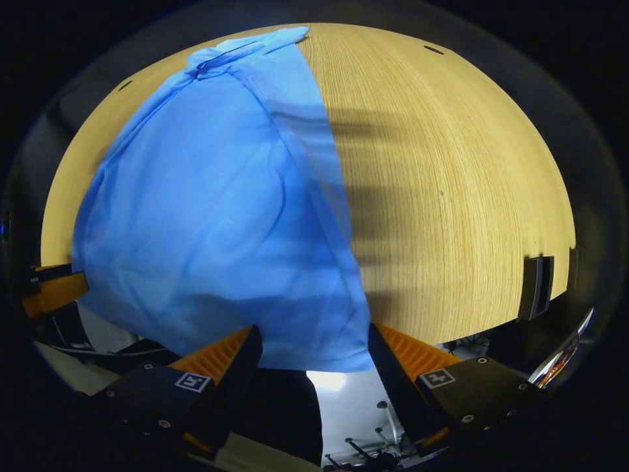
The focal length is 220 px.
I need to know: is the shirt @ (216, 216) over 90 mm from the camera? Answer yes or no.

Yes.

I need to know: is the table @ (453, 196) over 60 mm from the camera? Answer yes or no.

Yes.

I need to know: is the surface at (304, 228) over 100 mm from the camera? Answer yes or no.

Yes.

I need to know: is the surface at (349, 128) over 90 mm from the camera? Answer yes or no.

Yes.

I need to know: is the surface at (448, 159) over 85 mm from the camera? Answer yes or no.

Yes.

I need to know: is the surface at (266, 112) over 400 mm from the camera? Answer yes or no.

No.

